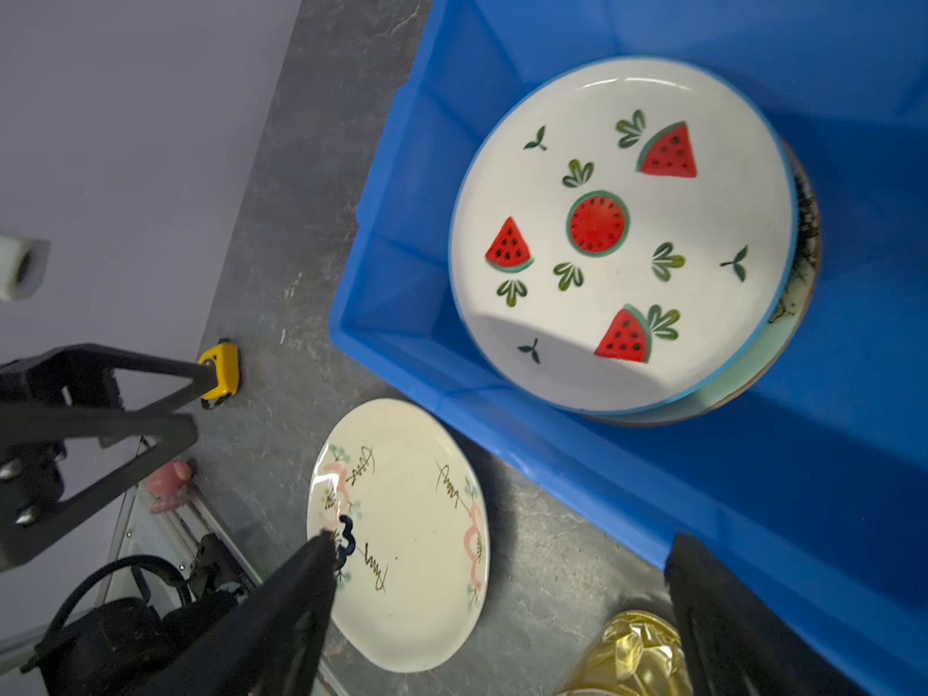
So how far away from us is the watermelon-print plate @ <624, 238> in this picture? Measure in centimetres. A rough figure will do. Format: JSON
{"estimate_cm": 24}

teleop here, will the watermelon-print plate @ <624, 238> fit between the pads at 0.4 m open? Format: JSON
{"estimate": true}

